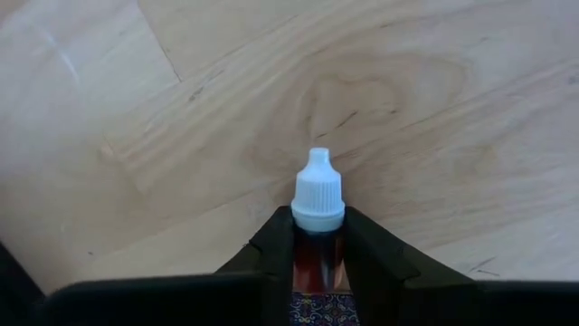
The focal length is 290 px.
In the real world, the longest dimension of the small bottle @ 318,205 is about 4.9 centimeters.
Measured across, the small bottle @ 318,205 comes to 1.5 centimeters.
